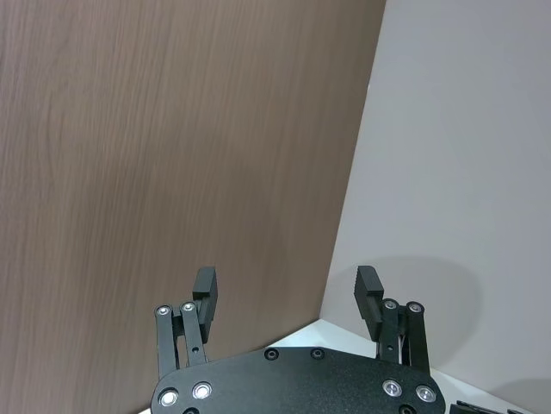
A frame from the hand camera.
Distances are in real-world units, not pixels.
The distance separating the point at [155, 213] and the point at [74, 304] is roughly 13 cm.
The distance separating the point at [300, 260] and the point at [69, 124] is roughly 53 cm.
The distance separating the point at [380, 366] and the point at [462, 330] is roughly 70 cm.
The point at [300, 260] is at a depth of 73 cm.
